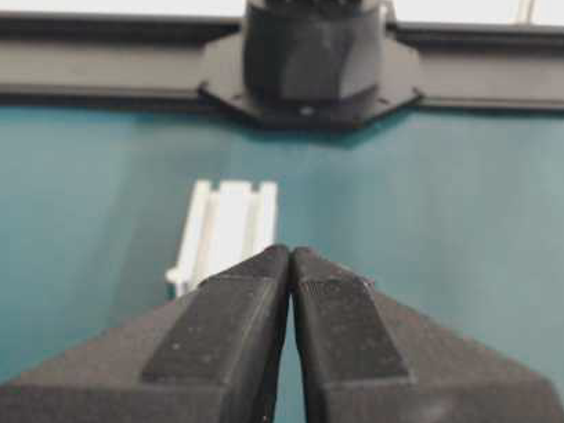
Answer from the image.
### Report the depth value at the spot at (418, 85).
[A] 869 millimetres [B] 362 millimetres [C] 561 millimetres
A

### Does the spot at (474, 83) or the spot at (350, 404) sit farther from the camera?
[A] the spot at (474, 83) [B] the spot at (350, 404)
A

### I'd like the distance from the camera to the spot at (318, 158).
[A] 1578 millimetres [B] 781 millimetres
B

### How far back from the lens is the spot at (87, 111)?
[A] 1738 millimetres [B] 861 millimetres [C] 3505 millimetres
B

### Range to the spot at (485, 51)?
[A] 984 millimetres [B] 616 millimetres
A

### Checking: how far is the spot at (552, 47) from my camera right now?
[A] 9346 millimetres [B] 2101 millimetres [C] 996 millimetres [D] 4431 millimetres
C

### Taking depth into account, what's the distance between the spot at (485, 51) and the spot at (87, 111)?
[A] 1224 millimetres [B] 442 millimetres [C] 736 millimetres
B

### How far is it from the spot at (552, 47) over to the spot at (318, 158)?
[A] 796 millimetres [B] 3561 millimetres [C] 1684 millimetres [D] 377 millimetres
D

